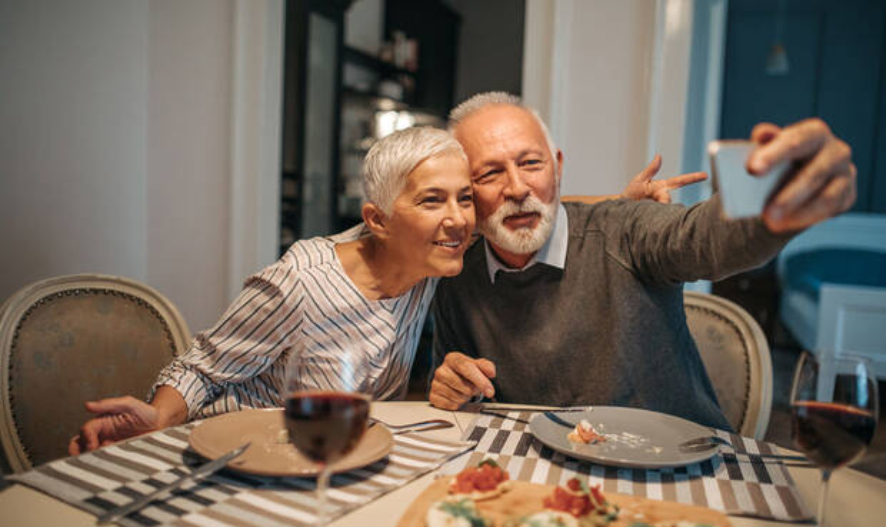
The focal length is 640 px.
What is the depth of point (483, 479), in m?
0.82
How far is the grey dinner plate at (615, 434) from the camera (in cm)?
104.9
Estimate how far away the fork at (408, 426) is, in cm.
111.8
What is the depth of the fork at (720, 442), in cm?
101.5
